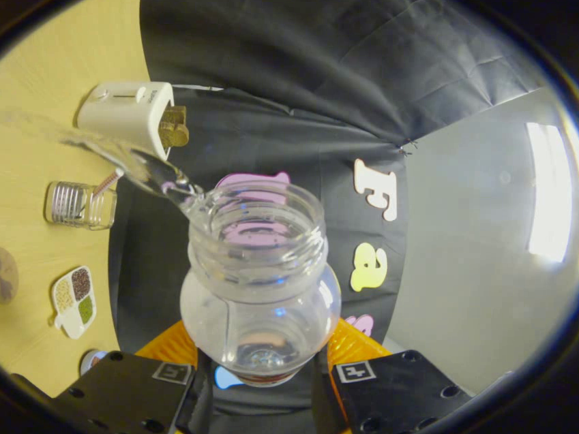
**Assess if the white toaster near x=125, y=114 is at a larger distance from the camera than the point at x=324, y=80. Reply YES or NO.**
NO

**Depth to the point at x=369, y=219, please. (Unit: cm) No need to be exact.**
106

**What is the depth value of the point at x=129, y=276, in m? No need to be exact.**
0.59

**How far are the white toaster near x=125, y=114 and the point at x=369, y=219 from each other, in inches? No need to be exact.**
42

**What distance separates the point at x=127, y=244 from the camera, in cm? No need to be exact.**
61

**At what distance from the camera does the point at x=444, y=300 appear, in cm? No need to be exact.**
120

